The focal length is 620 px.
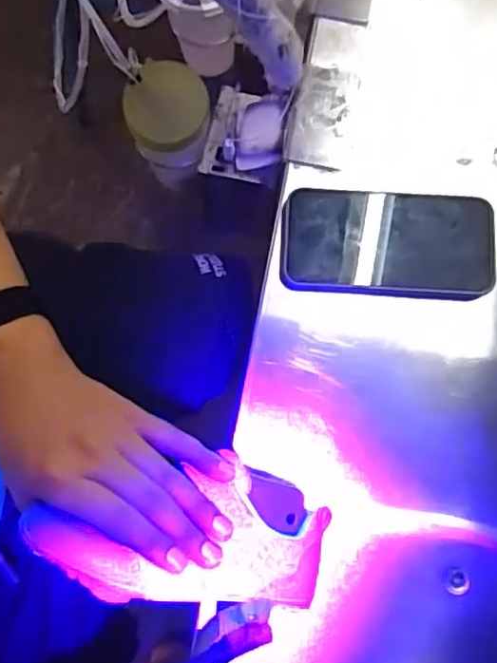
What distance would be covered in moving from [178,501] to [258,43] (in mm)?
337

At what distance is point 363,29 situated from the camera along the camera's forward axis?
52.8cm

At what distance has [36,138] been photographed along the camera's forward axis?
1.345 meters

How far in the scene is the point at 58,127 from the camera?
135.2cm

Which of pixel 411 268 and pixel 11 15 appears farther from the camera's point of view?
pixel 11 15

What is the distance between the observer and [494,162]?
0.514m

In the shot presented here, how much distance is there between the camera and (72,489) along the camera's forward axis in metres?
0.344

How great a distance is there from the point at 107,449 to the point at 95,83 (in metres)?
1.177

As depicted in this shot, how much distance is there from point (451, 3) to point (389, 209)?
0.211m

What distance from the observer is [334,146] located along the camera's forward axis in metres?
0.509

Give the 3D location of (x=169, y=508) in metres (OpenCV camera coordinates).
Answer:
(-0.046, 0.102, 0.356)

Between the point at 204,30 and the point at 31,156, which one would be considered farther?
the point at 31,156

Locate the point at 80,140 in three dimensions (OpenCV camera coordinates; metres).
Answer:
(-0.372, -0.423, 1.362)

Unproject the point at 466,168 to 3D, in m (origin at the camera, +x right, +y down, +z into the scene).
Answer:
(0.179, -0.134, 0.509)

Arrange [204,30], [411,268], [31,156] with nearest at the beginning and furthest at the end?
[411,268] → [204,30] → [31,156]

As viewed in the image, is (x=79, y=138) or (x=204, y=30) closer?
(x=204, y=30)

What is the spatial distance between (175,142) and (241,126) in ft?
0.219

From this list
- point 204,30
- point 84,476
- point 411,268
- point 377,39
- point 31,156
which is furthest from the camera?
point 31,156

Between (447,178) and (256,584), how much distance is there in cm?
34.4

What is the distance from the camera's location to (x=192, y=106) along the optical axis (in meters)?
0.538

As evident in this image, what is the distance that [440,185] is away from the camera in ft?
1.640

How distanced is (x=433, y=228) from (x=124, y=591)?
34.1cm

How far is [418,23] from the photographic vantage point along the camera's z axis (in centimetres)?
53.0
